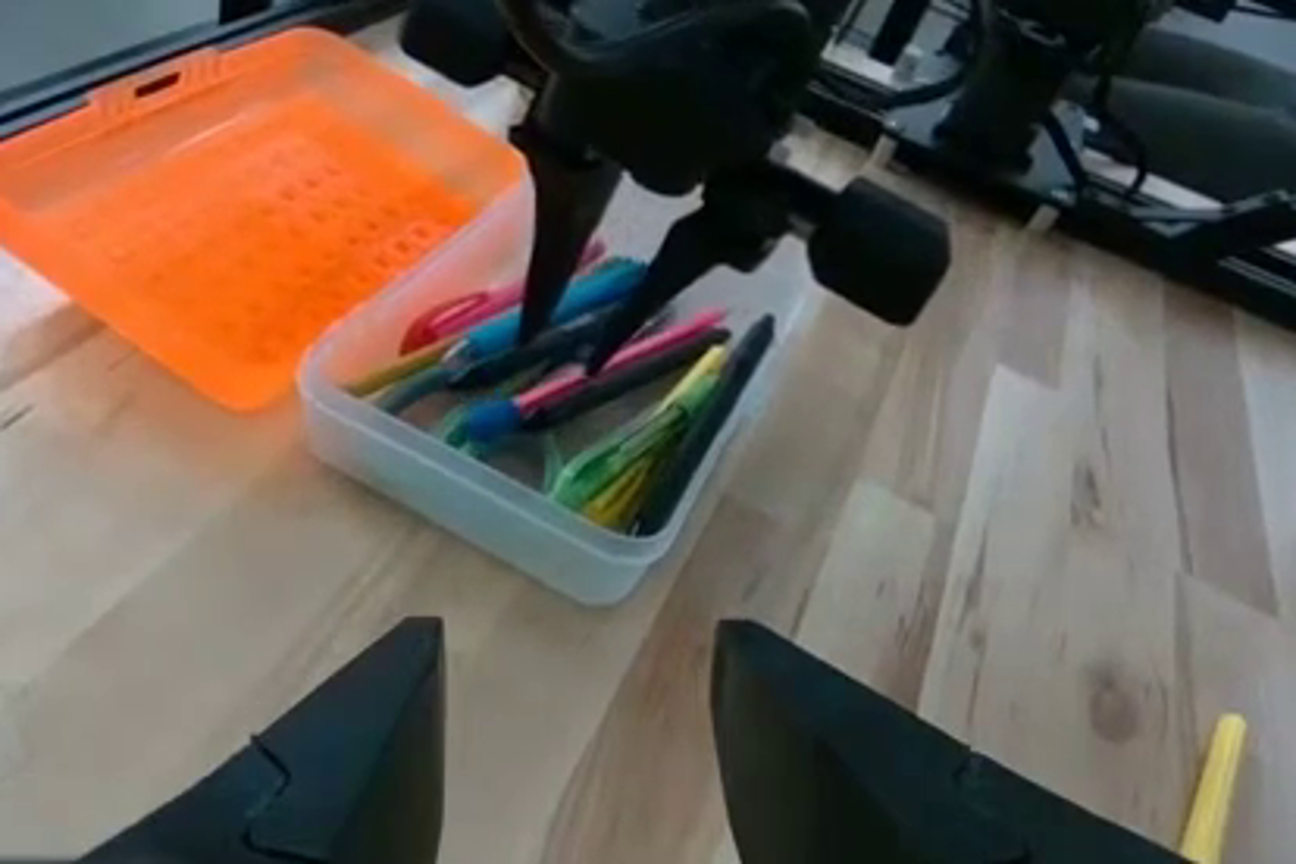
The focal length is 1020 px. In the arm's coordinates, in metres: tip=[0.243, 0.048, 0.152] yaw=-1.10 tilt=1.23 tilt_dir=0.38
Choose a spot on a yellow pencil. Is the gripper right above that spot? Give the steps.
Yellow pencil: pixel (1206, 834)
Going straight down, the gripper lands: below the picture
Gap right in the picture ≈ 0.247 m
Gap up in the picture ≈ 0.098 m
Picture right, in the arm's axes = (cos(yaw), sin(yaw)) = (cos(-1.10), sin(-1.10)) = (0.454, -0.891)
Picture up, in the arm's axes = (-sin(yaw), cos(yaw)) = (0.891, 0.454)
Move = gap right × picture right + gap up × picture up = 0.247 × (0.454, -0.891) + 0.098 × (0.891, 0.454) = (0.199, -0.176) m
New position = tip + move = (0.243, 0.048) + (0.199, -0.176) = (0.442, -0.128) m
Distance to move = √(0.199² + (-0.176)²) = 0.266 m
Lined up (within 0.02 m)? 0.266 ≥ 0.02, so no
